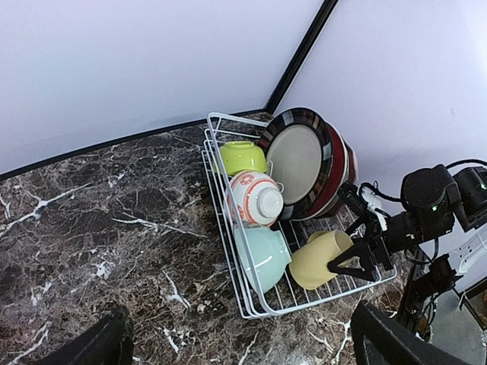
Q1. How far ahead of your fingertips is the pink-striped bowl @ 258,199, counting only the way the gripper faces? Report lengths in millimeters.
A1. The pink-striped bowl @ 258,199 is 307 mm ahead.

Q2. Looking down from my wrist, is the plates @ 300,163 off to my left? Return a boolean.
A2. False

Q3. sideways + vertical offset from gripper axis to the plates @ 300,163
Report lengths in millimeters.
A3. Go 113 mm right and 72 mm down.

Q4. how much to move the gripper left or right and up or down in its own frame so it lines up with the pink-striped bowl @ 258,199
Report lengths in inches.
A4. It's 1.2 in right and 4.1 in down.

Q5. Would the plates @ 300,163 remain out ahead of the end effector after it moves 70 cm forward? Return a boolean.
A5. False

